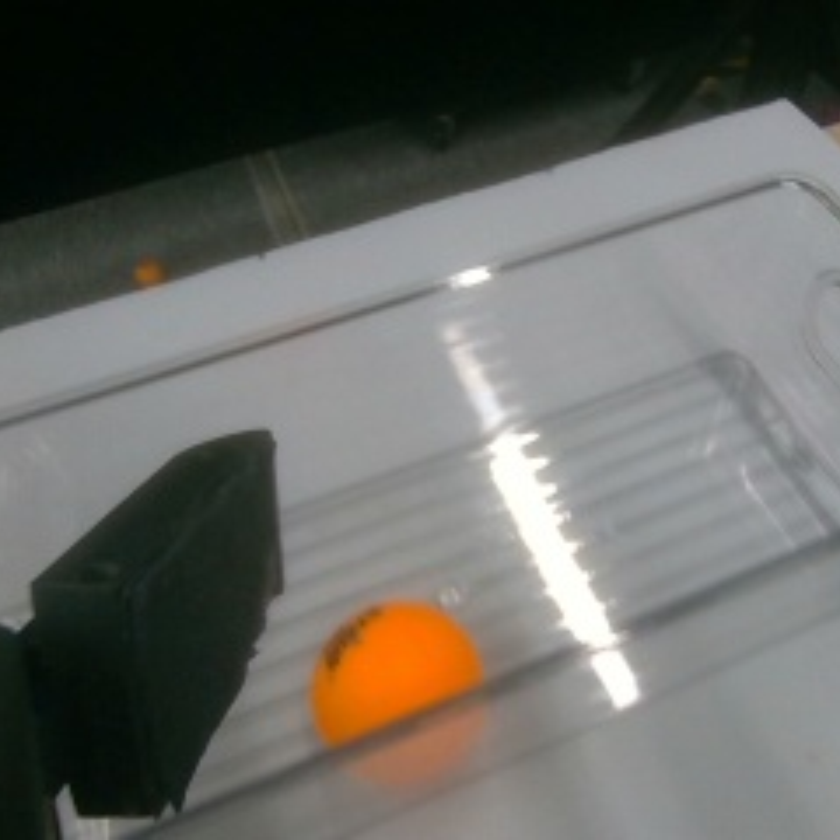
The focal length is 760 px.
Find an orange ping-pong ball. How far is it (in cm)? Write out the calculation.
Location: (400, 659)
Endpoints: (314, 694), (462, 631)
Span in pixels = sqrt((462 - 314)^2 + (694 - 631)^2) = 161 px
Actual span ≈ 3.5 cm
Distance from the camera = focal length * actual span / span in pixels = 760 * 3.5 / 161 = 16.5 cm
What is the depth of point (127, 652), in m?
0.052
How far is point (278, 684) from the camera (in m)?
0.200
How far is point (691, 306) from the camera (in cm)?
24.3
